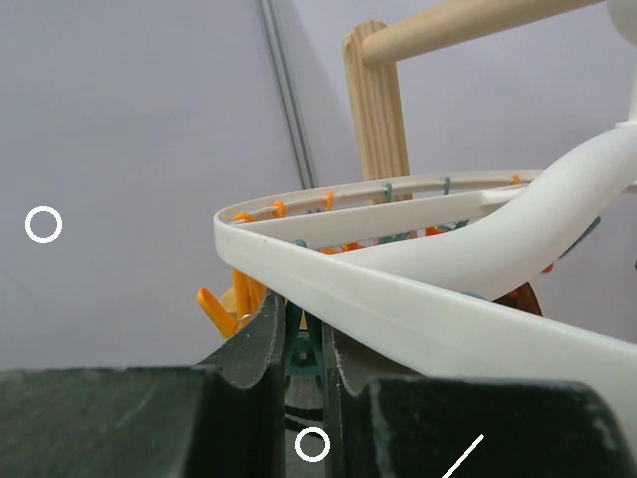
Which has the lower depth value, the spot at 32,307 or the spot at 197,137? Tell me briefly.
The nearer one is the spot at 32,307.
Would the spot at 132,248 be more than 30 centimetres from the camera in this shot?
Yep.
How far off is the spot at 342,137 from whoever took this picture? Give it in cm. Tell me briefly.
The depth is 75.5 centimetres.
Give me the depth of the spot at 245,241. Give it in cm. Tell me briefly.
The depth is 14.4 centimetres.
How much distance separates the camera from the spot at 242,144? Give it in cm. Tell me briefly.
Approximately 80.1 centimetres.
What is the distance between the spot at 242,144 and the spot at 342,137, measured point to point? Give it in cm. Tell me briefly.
It comes to 20.4 centimetres.
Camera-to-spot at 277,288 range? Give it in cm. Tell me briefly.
Around 12.7 centimetres.
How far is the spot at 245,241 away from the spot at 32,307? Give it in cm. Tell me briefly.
Estimated: 67.6 centimetres.
